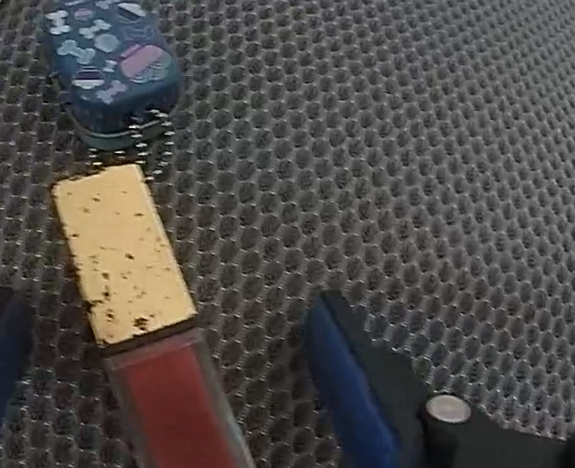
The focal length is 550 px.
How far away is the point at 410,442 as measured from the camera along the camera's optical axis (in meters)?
0.08

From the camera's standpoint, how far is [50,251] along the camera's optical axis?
128 millimetres

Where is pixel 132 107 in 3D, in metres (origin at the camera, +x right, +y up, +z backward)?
(-0.037, 0.030, -0.126)

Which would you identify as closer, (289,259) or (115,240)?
(115,240)

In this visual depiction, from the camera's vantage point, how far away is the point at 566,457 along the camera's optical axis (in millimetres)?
79

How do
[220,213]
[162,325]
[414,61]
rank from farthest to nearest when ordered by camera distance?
[414,61] → [220,213] → [162,325]

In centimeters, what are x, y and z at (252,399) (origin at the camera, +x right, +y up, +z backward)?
(-0.7, -4.0, -12.9)

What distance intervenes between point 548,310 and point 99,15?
0.16 metres

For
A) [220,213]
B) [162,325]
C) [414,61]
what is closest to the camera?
[162,325]

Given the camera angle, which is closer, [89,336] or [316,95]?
[89,336]

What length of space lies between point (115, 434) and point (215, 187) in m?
0.07

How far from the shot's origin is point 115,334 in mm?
103

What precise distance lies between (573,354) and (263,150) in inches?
4.63

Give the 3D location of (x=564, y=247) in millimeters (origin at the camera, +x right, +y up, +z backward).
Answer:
(95, -7, -170)

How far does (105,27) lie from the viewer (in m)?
0.13

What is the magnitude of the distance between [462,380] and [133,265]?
0.09 meters

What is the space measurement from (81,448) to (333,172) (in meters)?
0.10

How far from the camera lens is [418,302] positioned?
0.15 meters

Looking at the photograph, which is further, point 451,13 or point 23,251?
point 451,13

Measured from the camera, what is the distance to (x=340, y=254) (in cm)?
14.7

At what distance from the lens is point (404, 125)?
0.17 meters

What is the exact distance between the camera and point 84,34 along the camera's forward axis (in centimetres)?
12.6

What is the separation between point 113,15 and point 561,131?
0.16 m
